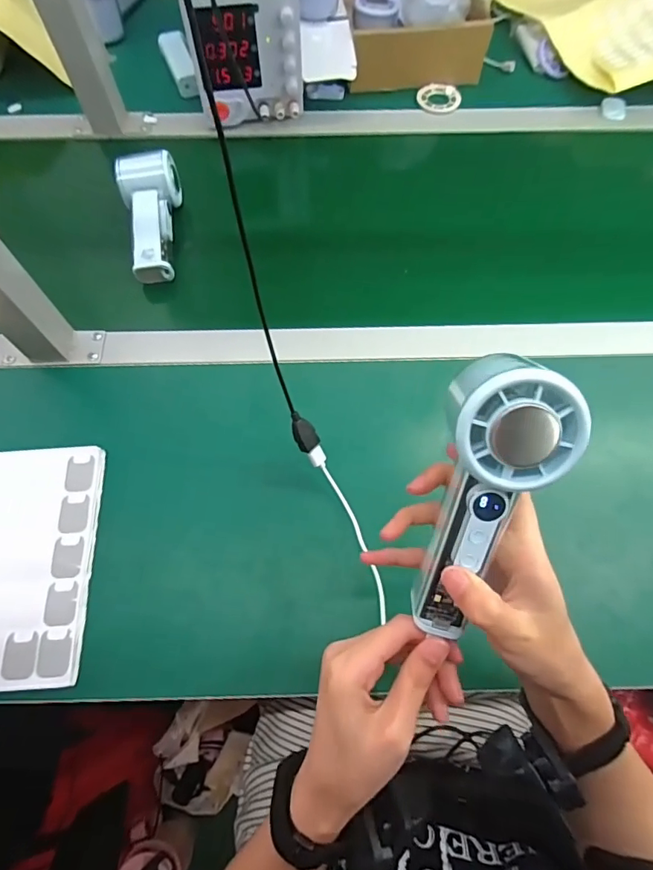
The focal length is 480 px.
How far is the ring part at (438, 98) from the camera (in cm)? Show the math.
Edges: (415, 98), (461, 98)
True size ≈ 6.2 cm
Apparent size = 461 − 415 = 46 px
Distance = focal length × true size ÷ apparent size = 480 × 6.2 ÷ 46 = 64.7 cm
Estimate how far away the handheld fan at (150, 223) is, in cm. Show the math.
Edges: (142, 152), (167, 282)
True size ≈ 14.6 cm
Apparent size = √((167 − 142)² + (282 − 152)²) = 132 px
Distance = focal length × true size ÷ apparent size = 480 × 14.6 ÷ 132 = 53.1 cm
